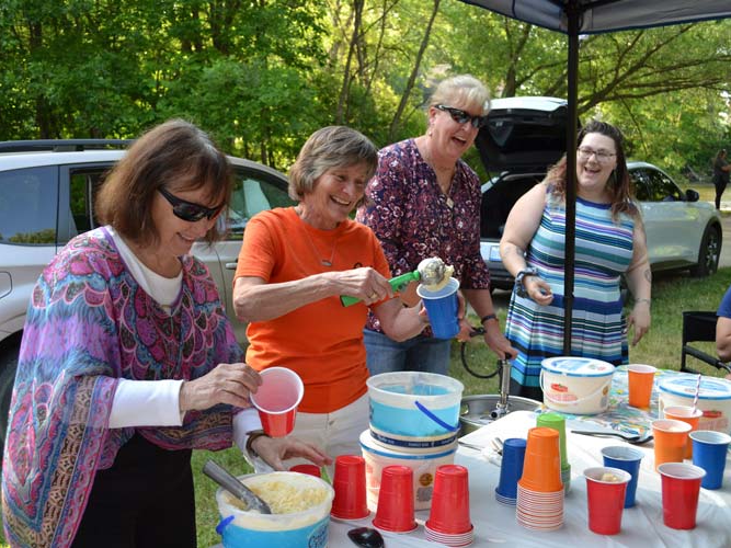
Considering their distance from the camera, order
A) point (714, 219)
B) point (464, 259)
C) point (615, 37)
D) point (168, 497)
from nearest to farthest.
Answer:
point (168, 497) < point (464, 259) < point (714, 219) < point (615, 37)

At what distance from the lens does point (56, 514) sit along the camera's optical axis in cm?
153

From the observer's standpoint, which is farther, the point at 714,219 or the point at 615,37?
the point at 615,37

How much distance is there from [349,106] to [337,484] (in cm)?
1097

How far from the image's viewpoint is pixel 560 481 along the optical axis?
1.71m

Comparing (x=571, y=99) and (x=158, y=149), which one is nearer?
(x=158, y=149)

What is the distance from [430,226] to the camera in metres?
2.85

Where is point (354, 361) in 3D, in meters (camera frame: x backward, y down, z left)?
(-2.35, 0.27, 0.03)

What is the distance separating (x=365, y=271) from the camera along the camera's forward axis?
6.98 ft

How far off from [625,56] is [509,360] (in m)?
10.8

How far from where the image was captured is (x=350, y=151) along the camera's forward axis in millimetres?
2279

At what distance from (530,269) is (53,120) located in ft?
24.6

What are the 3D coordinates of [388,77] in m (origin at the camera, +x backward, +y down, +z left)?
(-13.47, -3.45, -0.40)

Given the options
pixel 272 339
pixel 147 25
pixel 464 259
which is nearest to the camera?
pixel 272 339

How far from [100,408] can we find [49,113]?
8.40 m

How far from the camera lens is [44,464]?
151 centimetres

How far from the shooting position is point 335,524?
171 centimetres

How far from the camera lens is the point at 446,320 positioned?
222cm

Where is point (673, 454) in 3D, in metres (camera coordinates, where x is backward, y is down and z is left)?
(-2.05, 0.48, -0.82)

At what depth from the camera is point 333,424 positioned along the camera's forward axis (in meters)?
2.29

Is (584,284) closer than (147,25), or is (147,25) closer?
(584,284)

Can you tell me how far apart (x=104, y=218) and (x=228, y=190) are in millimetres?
280

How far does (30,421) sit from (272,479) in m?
0.50
